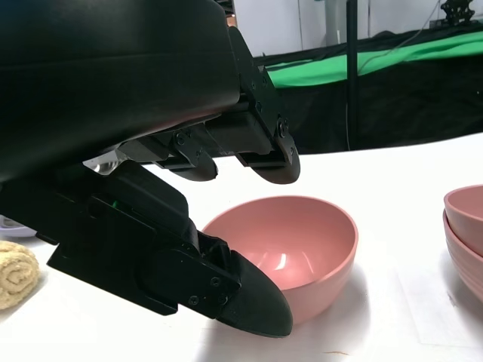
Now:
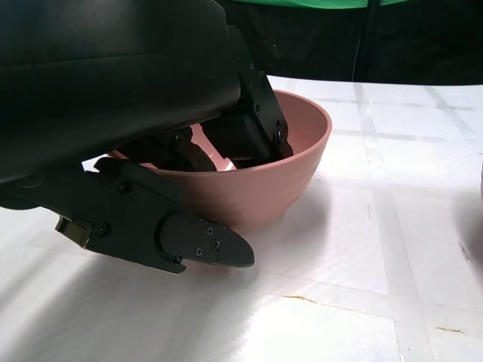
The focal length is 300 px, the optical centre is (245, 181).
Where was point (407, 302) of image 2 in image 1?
[413, 344]
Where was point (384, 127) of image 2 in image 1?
[379, 195]
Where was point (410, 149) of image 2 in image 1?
[402, 213]
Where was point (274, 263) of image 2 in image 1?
[313, 327]
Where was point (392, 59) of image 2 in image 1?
[378, 116]
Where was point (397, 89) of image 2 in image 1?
[385, 154]
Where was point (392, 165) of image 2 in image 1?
[389, 230]
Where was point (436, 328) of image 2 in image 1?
out of view
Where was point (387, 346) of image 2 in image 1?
out of view
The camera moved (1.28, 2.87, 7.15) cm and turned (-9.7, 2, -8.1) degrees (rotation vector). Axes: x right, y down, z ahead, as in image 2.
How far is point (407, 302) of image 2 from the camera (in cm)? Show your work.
Same point in image 1: (413, 344)
Lens distortion: small
With the camera's turn undone = (413, 344) rotated by (9.7, -2, 8.1) degrees = (369, 300)
Disparity in x = 369 - 407 = -38 px
Pixels from centre = 369 - 245 = 124 px
Depth = (focal length · move right - pixels from centre · move ahead) / disparity = (300 · 1.28 - 124 · 7.15) / (-38) = (384 - 886.6) / (-38) = -502.6 / (-38) = 13.2 cm
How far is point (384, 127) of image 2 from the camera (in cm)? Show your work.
Same point in image 1: (379, 195)
Lens distortion: small
With the camera's turn undone = (379, 195) rotated by (9.7, -2, 8.1) degrees = (367, 162)
Disparity in y = 162 - 127 = 35 px
Pixels from centre = 162 - 181 = -19 px
Depth = (focal length · move down - pixels from centre · move ahead) / disparity = (300 · 2.87 - (-19) · 7.15) / 35 = (861 - (-135.85)) / 35 = 996.85 / 35 = 28.5 cm
